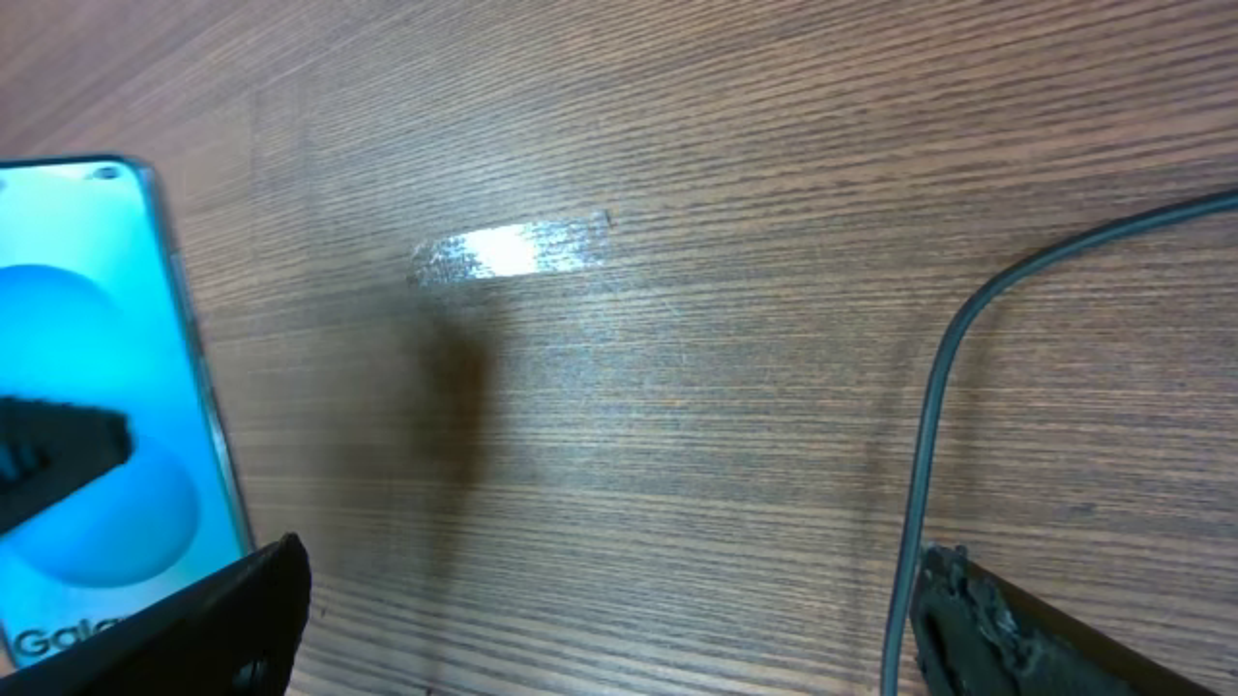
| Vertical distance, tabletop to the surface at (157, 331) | 3.6in |
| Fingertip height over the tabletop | 3.8in |
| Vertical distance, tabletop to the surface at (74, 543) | 3.8in |
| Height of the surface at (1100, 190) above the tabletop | 0.0in |
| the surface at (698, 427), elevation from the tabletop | 0.0in |
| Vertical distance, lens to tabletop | 7.1in |
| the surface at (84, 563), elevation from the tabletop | 3.7in |
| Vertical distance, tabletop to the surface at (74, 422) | 4.0in |
